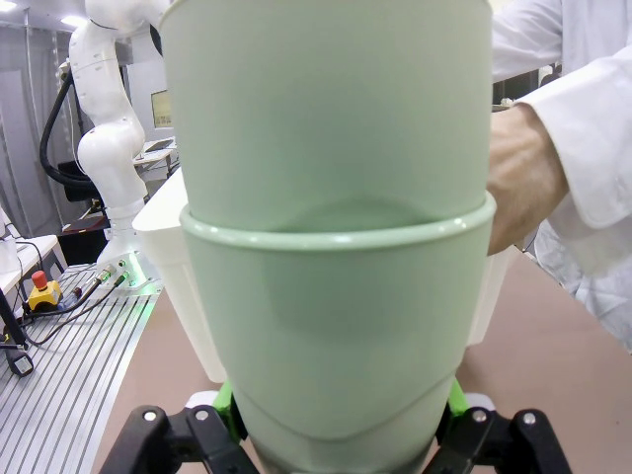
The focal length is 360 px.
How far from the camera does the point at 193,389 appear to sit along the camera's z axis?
0.343m

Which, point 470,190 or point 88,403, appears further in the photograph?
point 88,403

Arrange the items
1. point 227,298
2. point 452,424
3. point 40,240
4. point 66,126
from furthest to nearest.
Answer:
point 66,126 → point 40,240 → point 452,424 → point 227,298

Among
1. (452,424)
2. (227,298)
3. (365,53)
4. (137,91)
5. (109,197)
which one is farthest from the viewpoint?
(137,91)

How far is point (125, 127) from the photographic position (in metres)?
0.679

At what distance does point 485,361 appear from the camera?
342 millimetres

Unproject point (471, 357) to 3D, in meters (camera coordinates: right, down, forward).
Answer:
(0.170, 0.120, 0.351)

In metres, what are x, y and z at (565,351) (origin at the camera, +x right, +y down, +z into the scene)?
(0.289, 0.120, 0.329)

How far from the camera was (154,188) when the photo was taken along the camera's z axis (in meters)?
2.338

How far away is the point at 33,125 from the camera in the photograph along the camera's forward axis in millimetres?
2969

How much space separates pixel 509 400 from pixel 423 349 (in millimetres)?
304

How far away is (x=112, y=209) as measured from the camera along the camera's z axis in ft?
2.393

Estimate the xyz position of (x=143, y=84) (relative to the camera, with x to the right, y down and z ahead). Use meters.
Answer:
(-1.697, -1.605, 2.943)

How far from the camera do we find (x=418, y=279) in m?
0.061

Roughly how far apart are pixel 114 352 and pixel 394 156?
0.712 meters

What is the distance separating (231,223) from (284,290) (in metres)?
0.015

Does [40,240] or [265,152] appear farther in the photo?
[40,240]

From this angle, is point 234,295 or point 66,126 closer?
point 234,295

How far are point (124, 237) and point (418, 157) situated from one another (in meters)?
0.852

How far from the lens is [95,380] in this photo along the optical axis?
524mm

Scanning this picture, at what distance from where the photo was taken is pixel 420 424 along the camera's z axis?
84mm

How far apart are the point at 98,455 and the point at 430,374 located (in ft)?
1.131

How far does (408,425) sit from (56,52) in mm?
5049
